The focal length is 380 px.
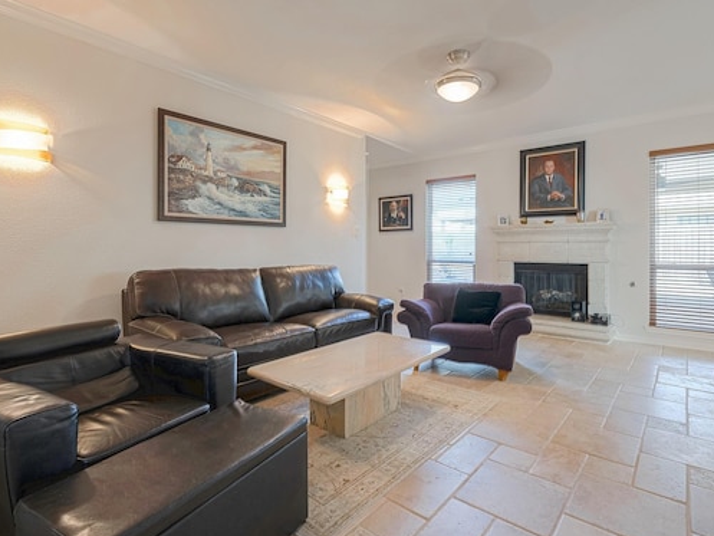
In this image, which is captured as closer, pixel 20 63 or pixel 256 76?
pixel 20 63

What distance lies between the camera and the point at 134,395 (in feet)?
6.68

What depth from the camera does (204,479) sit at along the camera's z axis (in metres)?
1.23

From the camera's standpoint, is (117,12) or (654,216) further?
(654,216)

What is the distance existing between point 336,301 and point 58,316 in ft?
7.88

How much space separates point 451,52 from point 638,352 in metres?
3.75

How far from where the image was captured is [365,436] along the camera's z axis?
2407 millimetres

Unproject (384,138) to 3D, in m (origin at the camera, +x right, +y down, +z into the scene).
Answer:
(0.42, -1.91, 5.54)

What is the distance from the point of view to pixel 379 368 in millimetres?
2341

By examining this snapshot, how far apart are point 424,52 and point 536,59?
0.98 meters

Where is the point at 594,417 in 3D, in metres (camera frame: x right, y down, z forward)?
(1.66, 1.04, 2.58)

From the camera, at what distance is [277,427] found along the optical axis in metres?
1.56

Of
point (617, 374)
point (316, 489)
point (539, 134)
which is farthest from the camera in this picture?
point (539, 134)

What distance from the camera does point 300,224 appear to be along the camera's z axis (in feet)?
15.0

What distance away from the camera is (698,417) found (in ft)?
8.29

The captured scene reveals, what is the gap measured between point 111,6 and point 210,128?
1.17 meters

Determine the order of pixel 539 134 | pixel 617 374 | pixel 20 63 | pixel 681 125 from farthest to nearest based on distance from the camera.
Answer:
pixel 539 134 > pixel 681 125 > pixel 617 374 > pixel 20 63

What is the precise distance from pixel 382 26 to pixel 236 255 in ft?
8.23

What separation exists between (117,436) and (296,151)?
11.7ft

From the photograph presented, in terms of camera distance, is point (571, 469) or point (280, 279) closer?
point (571, 469)

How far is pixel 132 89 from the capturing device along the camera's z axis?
3208 millimetres

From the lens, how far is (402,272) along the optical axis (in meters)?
6.84

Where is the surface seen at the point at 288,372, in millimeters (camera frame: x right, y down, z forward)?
(-398, 617, 2286)
